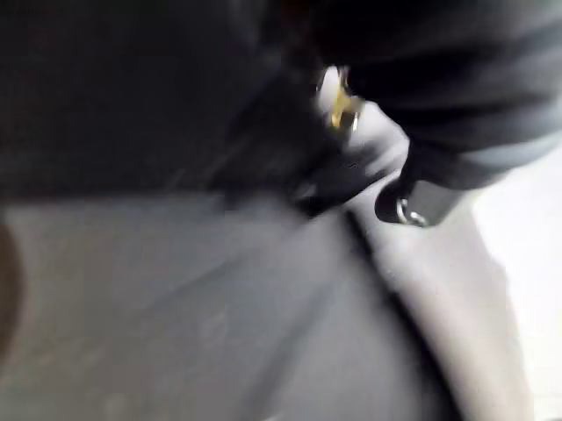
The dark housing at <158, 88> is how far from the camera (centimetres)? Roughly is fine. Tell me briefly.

Somewhere near 6 centimetres.

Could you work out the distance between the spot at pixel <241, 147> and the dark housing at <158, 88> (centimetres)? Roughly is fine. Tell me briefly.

Straight line: 3 centimetres.

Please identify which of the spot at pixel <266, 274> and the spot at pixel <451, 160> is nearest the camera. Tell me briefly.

Going with the spot at pixel <451, 160>.

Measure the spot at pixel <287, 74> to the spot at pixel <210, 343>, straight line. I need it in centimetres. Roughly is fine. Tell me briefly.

roughly 7 centimetres

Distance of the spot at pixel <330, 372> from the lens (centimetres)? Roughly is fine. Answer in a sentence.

I'd estimate 9 centimetres.

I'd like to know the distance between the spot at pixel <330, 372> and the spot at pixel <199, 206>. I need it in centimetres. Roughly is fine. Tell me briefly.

About 7 centimetres.

